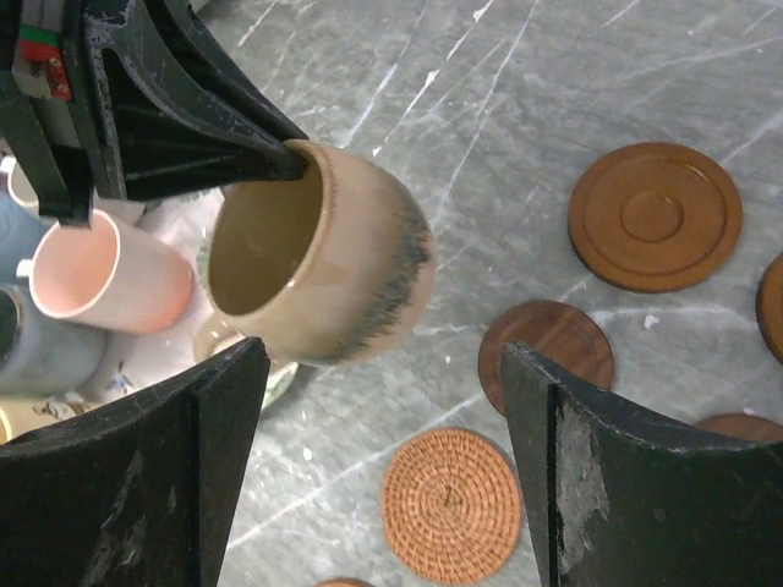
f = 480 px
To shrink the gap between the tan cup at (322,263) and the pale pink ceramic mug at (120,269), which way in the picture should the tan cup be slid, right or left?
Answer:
left
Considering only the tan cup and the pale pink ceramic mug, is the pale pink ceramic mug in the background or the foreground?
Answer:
the background
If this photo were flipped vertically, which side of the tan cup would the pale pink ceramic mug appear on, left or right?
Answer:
left
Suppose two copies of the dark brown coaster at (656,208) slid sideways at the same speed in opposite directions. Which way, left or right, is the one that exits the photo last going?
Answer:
left
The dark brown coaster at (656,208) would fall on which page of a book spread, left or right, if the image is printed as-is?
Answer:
right
